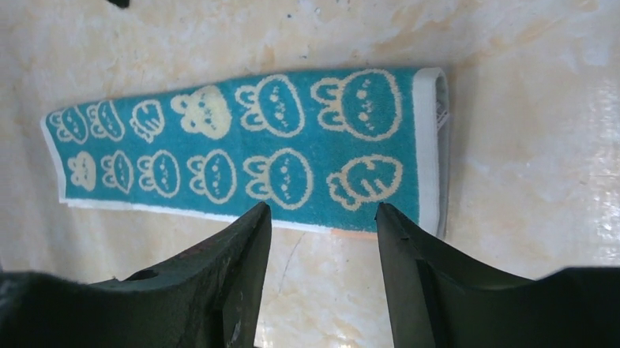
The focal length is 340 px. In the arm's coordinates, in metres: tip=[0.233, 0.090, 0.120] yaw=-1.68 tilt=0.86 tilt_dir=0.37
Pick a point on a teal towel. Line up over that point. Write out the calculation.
Teal towel: at (313, 142)
Where the gripper would land: (394, 175)
Gap right in the image: about -0.068 m
Gap up in the image: about 0.020 m
Image right, in the arm's axes = (cos(yaw), sin(yaw)) = (cos(-1.68), sin(-1.68)) = (-0.109, -0.994)
Image up, in the arm's axes = (-sin(yaw), cos(yaw)) = (0.994, -0.109)
Move = gap right * image right + gap up * image up = -0.068 * (-0.109, -0.994) + 0.020 * (0.994, -0.109) = (0.027, 0.065) m
Target = tip + move = (0.233, 0.090) + (0.027, 0.065) = (0.260, 0.155) m
Distance to move = sqrt(0.027^2 + 0.065^2) = 0.070 m
Already lined up (within 0.02 m)? 0.070 >= 0.02, so no
